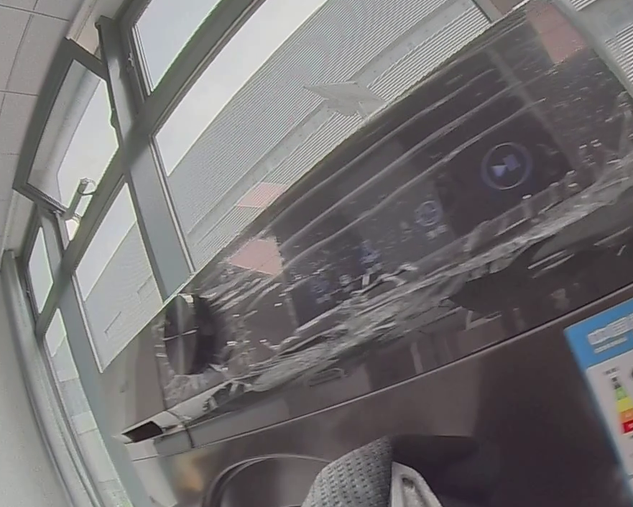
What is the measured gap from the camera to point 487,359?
141mm

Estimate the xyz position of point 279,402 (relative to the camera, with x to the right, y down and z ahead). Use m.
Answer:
(-0.024, 0.091, 0.221)

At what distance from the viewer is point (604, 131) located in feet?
0.334

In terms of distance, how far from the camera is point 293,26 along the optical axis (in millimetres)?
1173

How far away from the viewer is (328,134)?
1.100 meters

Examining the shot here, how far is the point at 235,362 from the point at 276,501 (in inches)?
5.00

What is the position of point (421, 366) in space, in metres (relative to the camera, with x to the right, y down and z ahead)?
(0.047, 0.051, 0.160)

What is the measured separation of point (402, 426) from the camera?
17.0cm

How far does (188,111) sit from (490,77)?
5.339 feet

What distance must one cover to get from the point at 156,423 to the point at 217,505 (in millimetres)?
96

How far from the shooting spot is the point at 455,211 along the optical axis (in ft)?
0.458

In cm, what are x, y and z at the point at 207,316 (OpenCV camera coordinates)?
(-7.6, 4.3, 25.5)

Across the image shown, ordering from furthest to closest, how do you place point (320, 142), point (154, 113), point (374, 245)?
point (154, 113)
point (320, 142)
point (374, 245)

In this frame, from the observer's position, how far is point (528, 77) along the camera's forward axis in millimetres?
122

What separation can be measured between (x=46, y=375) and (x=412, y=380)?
403.7 centimetres

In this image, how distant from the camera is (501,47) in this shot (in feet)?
0.429

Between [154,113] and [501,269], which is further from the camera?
[154,113]

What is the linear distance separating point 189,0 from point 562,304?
1977mm

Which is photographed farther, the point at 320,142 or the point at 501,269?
the point at 320,142

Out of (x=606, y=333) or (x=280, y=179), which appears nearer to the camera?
(x=606, y=333)

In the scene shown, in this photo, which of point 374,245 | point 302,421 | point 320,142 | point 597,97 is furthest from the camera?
point 320,142

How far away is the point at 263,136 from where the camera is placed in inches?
50.02

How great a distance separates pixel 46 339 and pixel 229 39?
10.810 ft
